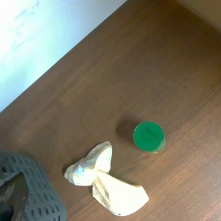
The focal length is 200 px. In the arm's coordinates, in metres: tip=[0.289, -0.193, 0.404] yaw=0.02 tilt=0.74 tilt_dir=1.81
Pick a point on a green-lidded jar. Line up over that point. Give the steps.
Green-lidded jar: pixel (148, 135)
Spot straight below the gripper: (167, 172)
Offset right in the picture ≈ -0.034 m
Offset up in the picture ≈ 0.079 m
Picture right, in the arm's axes = (cos(yaw), sin(yaw)) = (cos(0.02), sin(0.02)) = (1.000, 0.020)
Picture up, in the arm's axes = (-sin(yaw), cos(yaw)) = (-0.020, 1.000)
Move = offset right × picture right + offset up × picture up = -0.034 × (1.000, 0.020) + 0.079 × (-0.020, 1.000) = (-0.036, 0.078) m
New position = tip + move = (0.289, -0.193) + (-0.036, 0.078) = (0.253, -0.115) m
Distance to move = √((-0.036)² + 0.078²) = 0.086 m
Lined up before the move (within 0.02 m)? 0.086 ≥ 0.02, so no
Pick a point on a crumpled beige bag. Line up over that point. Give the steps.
Crumpled beige bag: pixel (103, 180)
Spot straight below the gripper: (167, 172)
Offset right in the picture ≈ -0.140 m
Offset up in the picture ≈ -0.018 m
Picture right, in the arm's axes = (cos(yaw), sin(yaw)) = (cos(0.02), sin(0.02)) = (1.000, 0.020)
Picture up, in the arm's axes = (-sin(yaw), cos(yaw)) = (-0.020, 1.000)
Move = offset right × picture right + offset up × picture up = -0.140 × (1.000, 0.020) + (-0.018) × (-0.020, 1.000) = (-0.140, -0.021) m
New position = tip + move = (0.289, -0.193) + (-0.140, -0.021) = (0.149, -0.214) m
Distance to move = √((-0.140)² + (-0.021)²) = 0.142 m
Lined up before the move (within 0.02 m)? 0.142 ≥ 0.02, so no
